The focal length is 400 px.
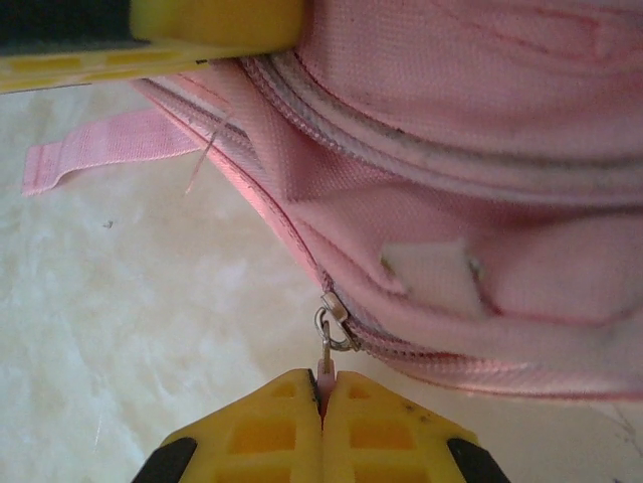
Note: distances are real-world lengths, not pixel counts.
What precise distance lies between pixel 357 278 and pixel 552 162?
0.170 ft

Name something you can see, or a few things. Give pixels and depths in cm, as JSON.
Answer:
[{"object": "metal slider", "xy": [335, 321], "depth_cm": 10.9}, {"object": "student bag", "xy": [482, 150], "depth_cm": 9.0}, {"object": "small white tag", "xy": [427, 274], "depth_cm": 9.5}, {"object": "pale tabletop", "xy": [121, 302], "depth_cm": 15.5}, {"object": "pink strap", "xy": [101, 150], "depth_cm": 17.7}]

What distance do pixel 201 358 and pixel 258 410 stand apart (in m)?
0.07

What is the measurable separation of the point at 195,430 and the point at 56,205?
0.536ft

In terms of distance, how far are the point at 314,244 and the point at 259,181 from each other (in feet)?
0.10

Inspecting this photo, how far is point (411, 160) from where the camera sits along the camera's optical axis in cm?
9.4

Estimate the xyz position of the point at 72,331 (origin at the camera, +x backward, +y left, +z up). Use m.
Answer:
(-0.162, 0.103, -0.035)

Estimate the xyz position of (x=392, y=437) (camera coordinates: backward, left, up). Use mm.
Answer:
(-71, -13, -35)

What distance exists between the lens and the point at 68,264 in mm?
172

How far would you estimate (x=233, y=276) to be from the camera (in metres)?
0.14

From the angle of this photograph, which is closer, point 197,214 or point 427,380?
point 427,380

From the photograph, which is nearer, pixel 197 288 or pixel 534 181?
pixel 534 181

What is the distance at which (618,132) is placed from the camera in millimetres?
83

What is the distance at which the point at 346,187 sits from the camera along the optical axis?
0.340 ft

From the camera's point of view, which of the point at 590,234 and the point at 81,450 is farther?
the point at 81,450

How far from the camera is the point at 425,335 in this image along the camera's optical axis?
96mm

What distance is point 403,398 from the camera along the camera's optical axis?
77 mm

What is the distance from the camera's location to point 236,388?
0.13 metres
